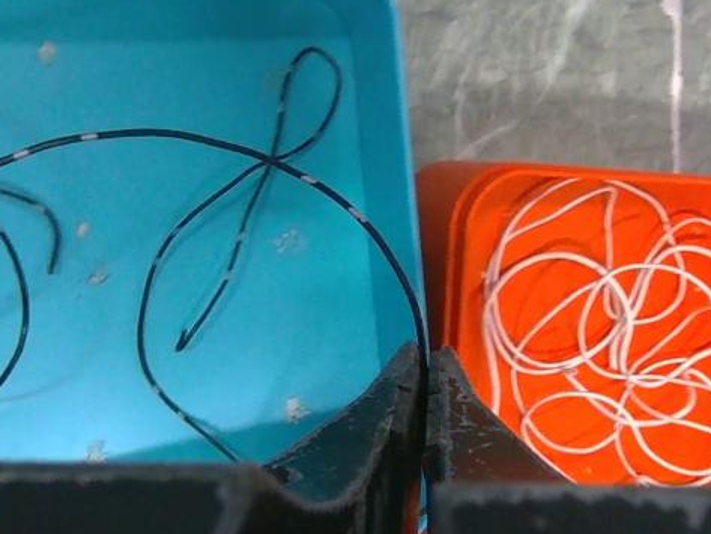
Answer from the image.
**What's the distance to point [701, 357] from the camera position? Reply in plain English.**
Approximately 11.3 inches.

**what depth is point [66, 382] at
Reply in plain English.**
9.0 inches.

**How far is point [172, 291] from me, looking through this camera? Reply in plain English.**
9.1 inches, roughly.

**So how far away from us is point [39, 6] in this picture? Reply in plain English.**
Point [39, 6] sits about 8.2 inches away.

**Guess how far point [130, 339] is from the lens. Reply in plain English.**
It's roughly 9.1 inches from the lens.

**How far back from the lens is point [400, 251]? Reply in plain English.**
That's 8.1 inches.

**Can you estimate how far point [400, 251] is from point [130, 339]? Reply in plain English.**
Approximately 3.8 inches.

